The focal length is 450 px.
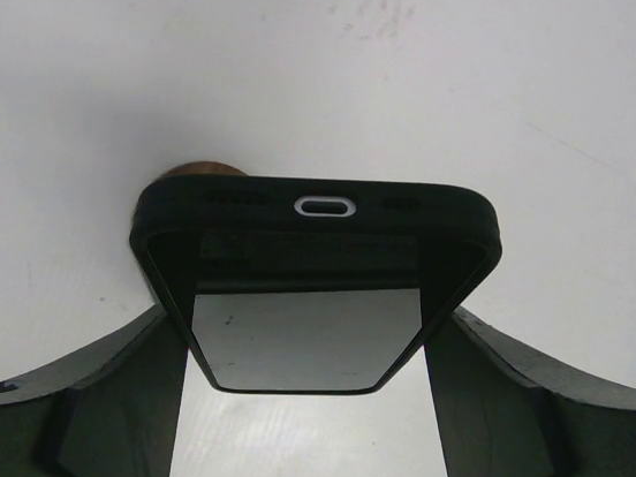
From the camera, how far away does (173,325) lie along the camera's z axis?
11.7 cm

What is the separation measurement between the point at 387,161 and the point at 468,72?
0.303 ft

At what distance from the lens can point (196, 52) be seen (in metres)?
0.291

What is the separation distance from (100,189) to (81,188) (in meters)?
0.011

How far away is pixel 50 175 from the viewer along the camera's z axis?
0.901ft

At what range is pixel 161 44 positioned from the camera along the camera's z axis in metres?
0.286

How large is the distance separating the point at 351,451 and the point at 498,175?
0.771 ft

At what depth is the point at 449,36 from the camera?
0.331 metres

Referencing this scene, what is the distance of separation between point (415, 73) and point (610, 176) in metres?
0.188

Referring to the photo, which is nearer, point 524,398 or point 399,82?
point 524,398

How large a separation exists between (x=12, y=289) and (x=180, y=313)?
8.54 inches

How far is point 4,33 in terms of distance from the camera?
0.266m

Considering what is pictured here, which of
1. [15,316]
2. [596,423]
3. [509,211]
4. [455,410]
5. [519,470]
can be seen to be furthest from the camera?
[509,211]

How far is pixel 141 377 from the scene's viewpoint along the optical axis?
0.096 m

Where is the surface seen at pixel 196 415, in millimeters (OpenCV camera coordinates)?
(-83, 121, 304)

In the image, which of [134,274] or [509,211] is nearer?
[134,274]

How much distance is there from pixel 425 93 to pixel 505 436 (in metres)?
0.288

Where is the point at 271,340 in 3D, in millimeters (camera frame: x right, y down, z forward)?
(-14, 31, 136)

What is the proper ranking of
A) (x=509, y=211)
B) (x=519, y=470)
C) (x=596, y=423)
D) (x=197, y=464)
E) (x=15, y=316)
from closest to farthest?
(x=596, y=423)
(x=519, y=470)
(x=15, y=316)
(x=197, y=464)
(x=509, y=211)

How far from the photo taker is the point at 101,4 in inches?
10.90

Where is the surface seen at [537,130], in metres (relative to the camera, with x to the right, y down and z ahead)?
(0.171, -0.084, 0.352)

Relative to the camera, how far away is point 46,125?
0.273 metres
